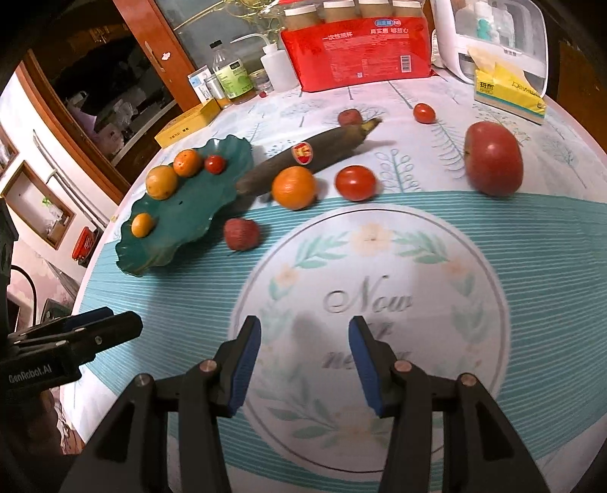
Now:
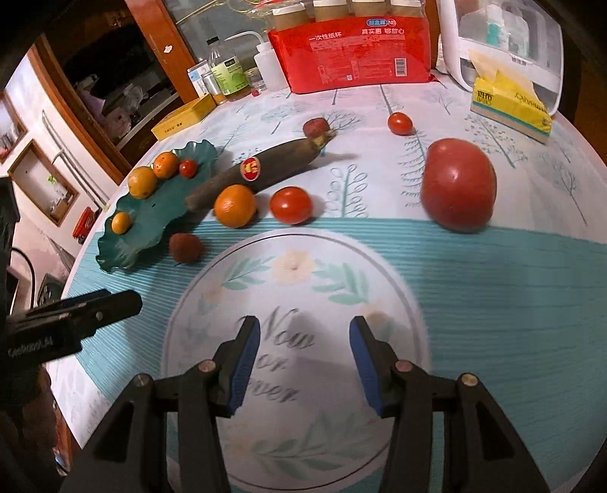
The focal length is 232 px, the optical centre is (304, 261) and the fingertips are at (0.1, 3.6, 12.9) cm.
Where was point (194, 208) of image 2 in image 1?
[246, 193]
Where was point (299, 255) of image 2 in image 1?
[373, 228]
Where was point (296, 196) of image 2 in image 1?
[360, 173]
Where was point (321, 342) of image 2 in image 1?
[420, 301]
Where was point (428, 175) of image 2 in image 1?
[472, 152]
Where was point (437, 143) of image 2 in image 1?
[473, 126]
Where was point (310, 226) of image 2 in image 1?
[375, 202]
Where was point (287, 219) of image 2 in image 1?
[354, 195]
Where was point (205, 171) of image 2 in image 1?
[237, 164]
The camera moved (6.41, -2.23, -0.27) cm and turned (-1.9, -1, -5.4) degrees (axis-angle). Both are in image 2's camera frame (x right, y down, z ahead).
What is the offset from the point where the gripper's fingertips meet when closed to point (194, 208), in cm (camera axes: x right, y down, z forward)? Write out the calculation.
Match in image 1: (246, 193)
Lens distortion: too large to triangulate
Depth ≈ 20.3 cm
Right of the camera ≈ -10.6 cm
Down from the camera ≈ -5.1 cm
Offset = (right, down, depth) - fingertips = (-10.6, -5.1, 20.3) - (0.1, 3.6, 12.9) = (-10.7, -8.7, 7.4) cm
Would closing now pinch that exact spot? no
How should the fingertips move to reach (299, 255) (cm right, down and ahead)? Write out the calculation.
Match in image 1: (373, 228)
Lens distortion: small
Without the rotation = (373, 228) rotated by (1.9, 1, 5.4) degrees = (381, 227)
Disparity in x = 381 - 299 = 82 px
Pixels from centre = 381 - 304 = 77 px
Depth = (focal length · move right - pixels from centre · move ahead) / disparity = (232 · 6.41 - 77 · (-0.27)) / 82 = (1487.12 - (-20.79)) / 82 = 1507.91 / 82 = 18.4 cm
Right of the camera = (x - centre x) · depth / focal length = (299 - 304) · 18.4 / 232 = -0.4 cm
Down from the camera = (y - centre y) · depth / focal length = (255 - 261) · 18.4 / 232 = -0.5 cm
Offset = (right, down, depth) - fingertips = (-0.4, -0.5, 18.4) - (0.1, 3.6, 12.9) = (-0.5, -4.1, 5.5) cm
Would closing now pinch that exact spot? no
